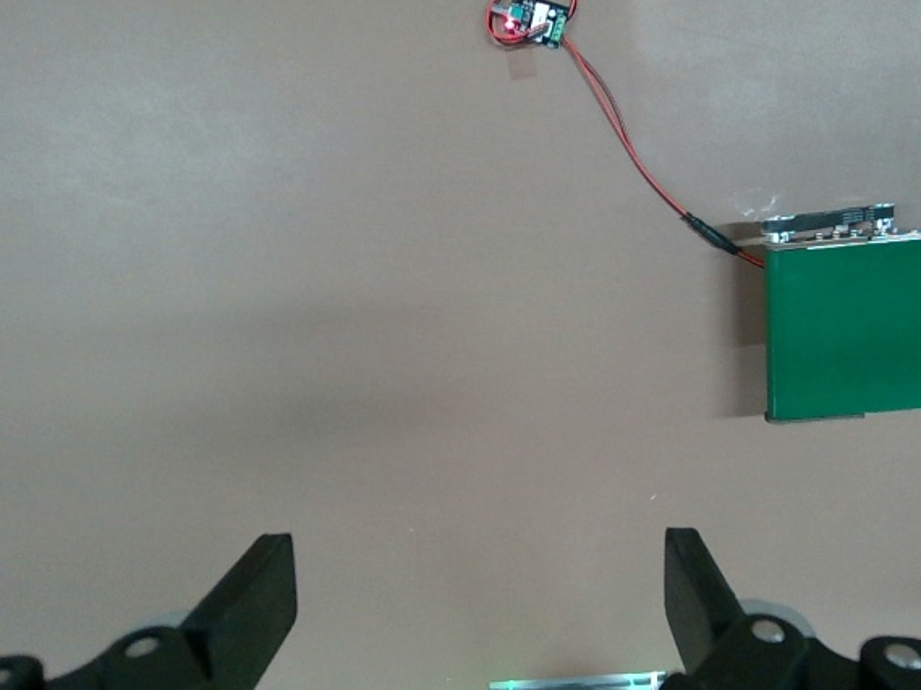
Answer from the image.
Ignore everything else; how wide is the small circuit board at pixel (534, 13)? 3.3 cm.
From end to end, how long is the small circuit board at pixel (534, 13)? 5.0 cm.
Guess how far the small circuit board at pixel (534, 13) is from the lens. 53.4 cm.
